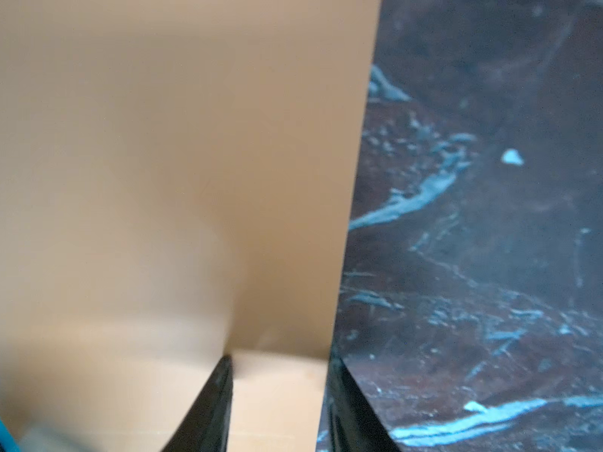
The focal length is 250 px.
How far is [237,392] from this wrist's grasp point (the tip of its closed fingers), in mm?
23

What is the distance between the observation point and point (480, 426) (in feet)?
0.401

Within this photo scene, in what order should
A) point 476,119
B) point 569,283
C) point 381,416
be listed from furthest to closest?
point 381,416
point 569,283
point 476,119

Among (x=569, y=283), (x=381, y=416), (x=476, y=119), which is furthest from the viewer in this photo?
(x=381, y=416)

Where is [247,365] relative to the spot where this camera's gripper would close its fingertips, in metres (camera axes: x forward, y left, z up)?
(0.001, 0.012, 0.000)

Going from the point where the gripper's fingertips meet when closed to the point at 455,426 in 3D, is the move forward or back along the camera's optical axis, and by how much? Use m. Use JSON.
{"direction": "forward", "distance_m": 0.026}

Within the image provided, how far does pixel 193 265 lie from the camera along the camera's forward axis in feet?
0.258

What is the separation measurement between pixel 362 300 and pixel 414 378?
0.146ft

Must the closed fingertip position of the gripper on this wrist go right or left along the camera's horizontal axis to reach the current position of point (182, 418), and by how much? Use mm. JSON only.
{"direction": "left", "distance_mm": 44}

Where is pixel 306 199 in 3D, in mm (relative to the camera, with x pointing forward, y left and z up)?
(73, -1, 7)

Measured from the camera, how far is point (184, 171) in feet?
0.221

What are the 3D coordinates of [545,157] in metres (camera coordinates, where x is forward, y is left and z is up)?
(0.073, -0.063, 0.017)

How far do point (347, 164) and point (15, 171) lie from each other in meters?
0.094

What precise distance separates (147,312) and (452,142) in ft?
0.348

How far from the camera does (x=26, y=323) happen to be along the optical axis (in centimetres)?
8.5

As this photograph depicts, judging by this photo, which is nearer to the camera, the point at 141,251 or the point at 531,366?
the point at 141,251

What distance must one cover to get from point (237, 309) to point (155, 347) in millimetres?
37

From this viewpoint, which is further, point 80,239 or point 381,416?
point 381,416

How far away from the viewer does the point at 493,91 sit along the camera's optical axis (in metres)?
0.065

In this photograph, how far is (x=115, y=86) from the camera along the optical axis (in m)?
0.058

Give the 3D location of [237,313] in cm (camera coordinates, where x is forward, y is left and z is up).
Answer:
(8.7, 2.2, -2.8)

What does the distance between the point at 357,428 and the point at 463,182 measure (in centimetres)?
6.6

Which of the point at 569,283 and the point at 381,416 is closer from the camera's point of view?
the point at 569,283

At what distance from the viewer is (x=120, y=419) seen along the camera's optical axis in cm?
10.6

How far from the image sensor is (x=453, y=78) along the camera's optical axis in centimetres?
6.3

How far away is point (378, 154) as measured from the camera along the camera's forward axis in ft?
0.228

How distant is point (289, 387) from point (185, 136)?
0.094 metres
